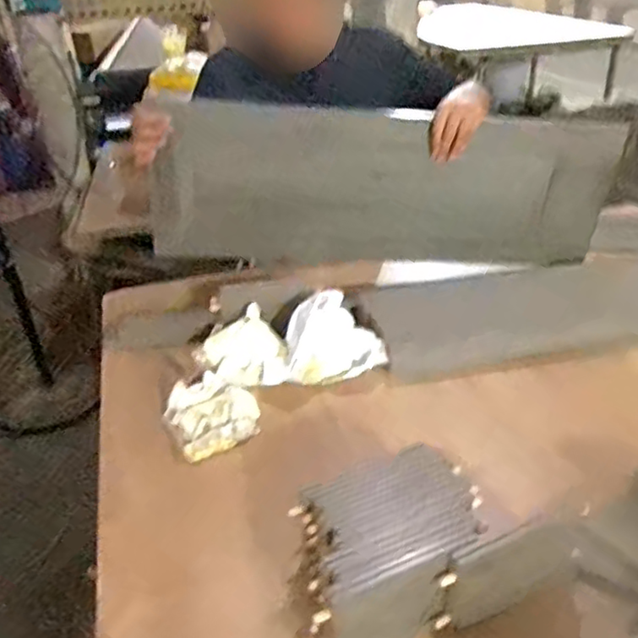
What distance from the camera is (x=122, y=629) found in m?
0.691

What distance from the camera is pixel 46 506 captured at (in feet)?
6.266

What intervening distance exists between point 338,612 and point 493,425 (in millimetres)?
426

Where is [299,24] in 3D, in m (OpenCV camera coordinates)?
(-0.036, -0.559, 1.227)

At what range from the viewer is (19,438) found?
7.128 feet

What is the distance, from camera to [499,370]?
3.294 ft

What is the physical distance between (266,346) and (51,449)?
56.61 inches

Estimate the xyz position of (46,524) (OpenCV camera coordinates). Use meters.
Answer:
(-0.815, 0.615, 1.893)

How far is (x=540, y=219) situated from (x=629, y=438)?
481 mm

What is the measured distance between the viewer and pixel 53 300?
101.71 inches

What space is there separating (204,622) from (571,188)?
97.8cm

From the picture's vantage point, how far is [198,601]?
727 mm

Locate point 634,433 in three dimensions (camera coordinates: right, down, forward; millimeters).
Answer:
(466, 169, 920)

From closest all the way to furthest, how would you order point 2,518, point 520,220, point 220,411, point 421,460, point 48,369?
1. point 421,460
2. point 220,411
3. point 520,220
4. point 2,518
5. point 48,369

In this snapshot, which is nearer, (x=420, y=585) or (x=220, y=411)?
(x=420, y=585)

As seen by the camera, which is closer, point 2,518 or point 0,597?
point 0,597

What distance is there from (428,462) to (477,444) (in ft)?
0.660

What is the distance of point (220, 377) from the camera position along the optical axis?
3.195 feet

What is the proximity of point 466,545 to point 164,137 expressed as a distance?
0.885 m

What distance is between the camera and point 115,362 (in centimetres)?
102.9

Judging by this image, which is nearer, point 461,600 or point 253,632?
point 461,600

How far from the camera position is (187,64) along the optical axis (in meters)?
2.504

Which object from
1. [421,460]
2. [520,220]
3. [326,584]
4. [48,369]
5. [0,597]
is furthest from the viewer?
[48,369]
